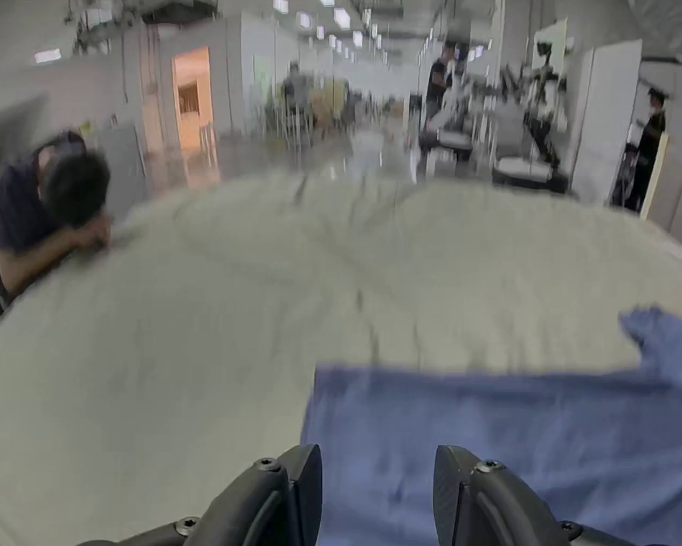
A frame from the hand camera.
Q1. If I'm looking through this camera, how far away is the spot at (155, 518)?
A1. about 6.9 in

Q2. Estimate the true distance between the spot at (219, 201) and the spot at (299, 409).
A2. about 29.5 in

Q3. How far away from the viewer does the spot at (219, 201) sit?
A3. about 33.9 in

Q4. In this picture, how far from the camera is the spot at (534, 322)?
A4. about 14.6 in

